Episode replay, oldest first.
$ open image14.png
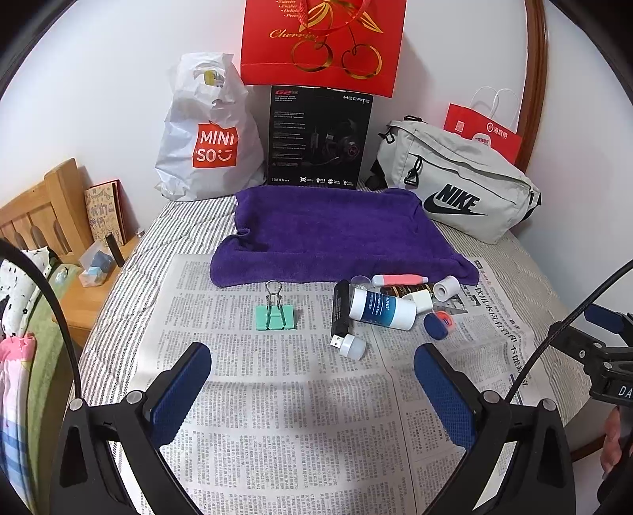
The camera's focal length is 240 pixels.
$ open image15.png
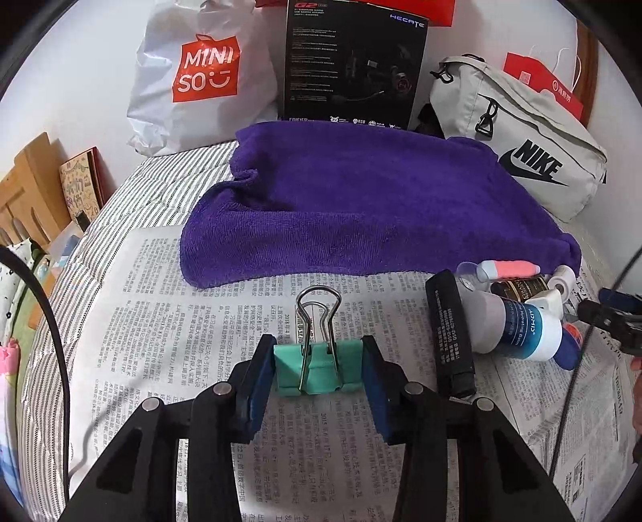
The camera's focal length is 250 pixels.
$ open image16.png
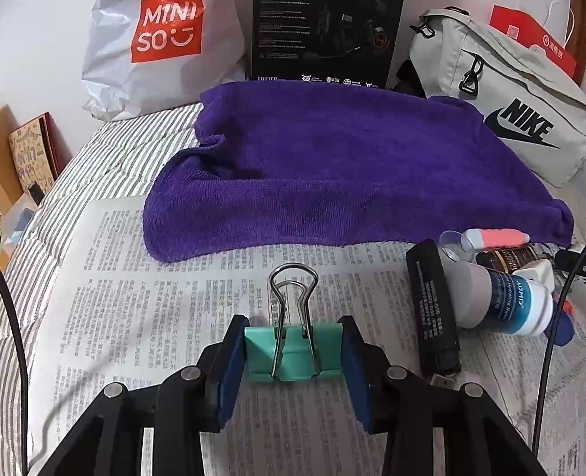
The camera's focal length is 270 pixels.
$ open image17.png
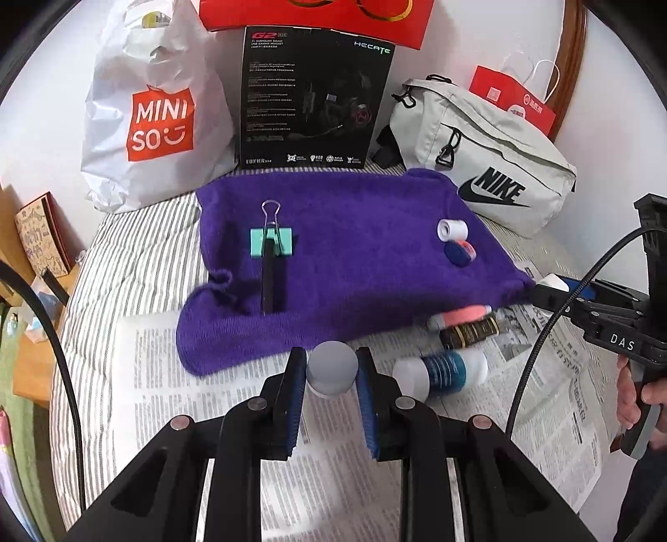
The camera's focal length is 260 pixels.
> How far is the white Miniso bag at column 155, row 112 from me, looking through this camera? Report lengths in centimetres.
18.0 cm
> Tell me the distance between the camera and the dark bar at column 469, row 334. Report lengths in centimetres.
22.1 cm
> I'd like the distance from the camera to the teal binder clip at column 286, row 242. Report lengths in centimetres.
24.8 cm
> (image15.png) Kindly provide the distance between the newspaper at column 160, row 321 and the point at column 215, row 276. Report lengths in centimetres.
4.6 cm
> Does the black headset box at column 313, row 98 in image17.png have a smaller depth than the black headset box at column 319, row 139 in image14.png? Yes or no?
yes
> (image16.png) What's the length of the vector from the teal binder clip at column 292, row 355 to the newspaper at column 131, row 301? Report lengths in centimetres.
9.6 cm
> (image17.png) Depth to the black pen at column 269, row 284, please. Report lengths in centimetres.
20.3 cm
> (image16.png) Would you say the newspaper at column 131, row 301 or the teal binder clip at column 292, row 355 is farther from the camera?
the newspaper
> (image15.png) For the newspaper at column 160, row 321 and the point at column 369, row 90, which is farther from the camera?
the point at column 369, row 90
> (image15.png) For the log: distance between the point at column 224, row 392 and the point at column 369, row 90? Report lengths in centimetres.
41.3 cm
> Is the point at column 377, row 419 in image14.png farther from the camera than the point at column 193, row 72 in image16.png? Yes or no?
no
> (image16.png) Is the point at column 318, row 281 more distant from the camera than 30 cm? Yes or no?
no
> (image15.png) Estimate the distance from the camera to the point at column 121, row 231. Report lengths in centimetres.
18.3 cm
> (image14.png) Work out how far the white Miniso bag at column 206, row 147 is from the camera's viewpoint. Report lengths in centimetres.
37.3 cm
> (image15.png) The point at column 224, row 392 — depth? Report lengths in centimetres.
7.1 cm
